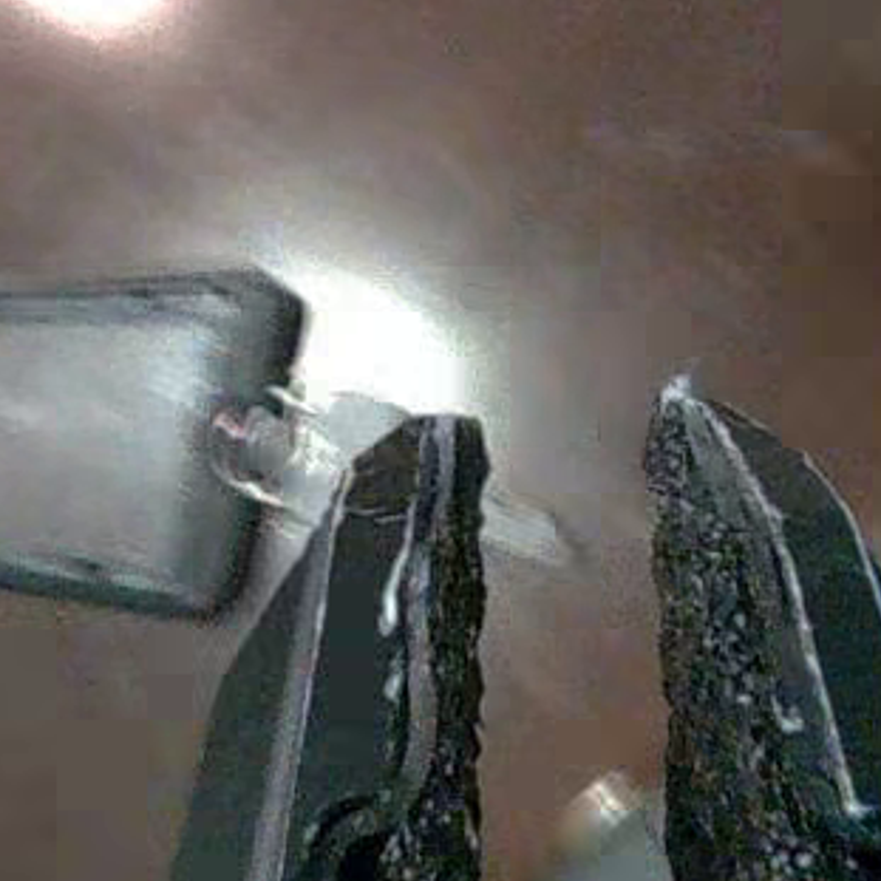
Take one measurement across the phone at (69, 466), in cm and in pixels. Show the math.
Physical size ≈ 6.9 cm
Endpoints: (47, 595), (103, 277)
Size in pixels = √((103 − 47)² + (595 − 277)²) = 323 px
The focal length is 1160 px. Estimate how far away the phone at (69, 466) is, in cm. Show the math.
Distance from the camera = focal length × physical size / size in pixels = 1160 × 6.9 / 323 = 24.8 cm
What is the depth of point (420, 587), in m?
0.081
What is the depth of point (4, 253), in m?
0.275
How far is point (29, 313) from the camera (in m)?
0.263
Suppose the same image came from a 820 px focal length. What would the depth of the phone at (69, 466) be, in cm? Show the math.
Distance from the camera = focal length × physical size / size in pixels = 820 × 6.9 / 323 = 17.5 cm
